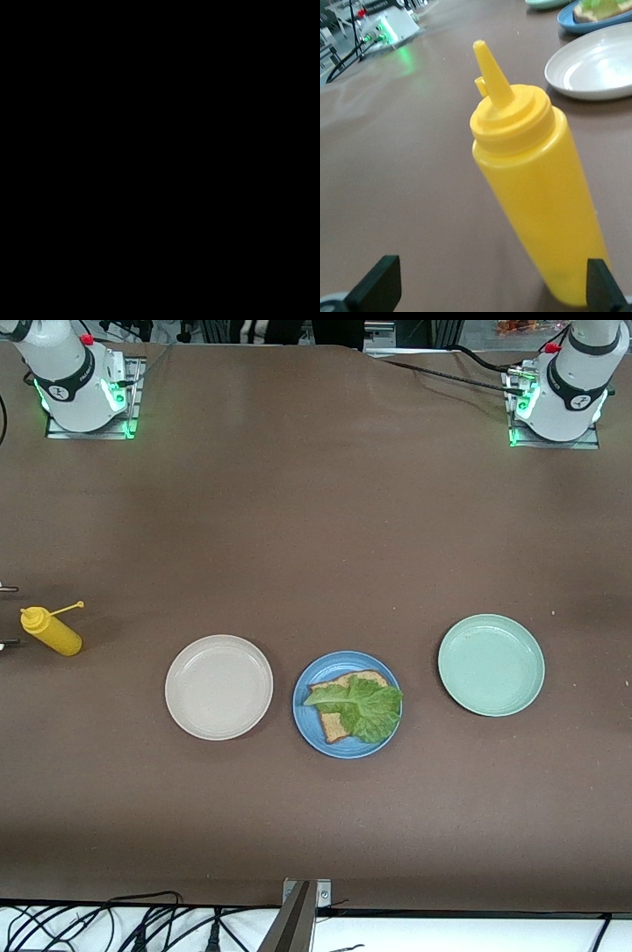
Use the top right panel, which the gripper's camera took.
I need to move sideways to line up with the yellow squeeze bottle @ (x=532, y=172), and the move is 1.7 cm right.
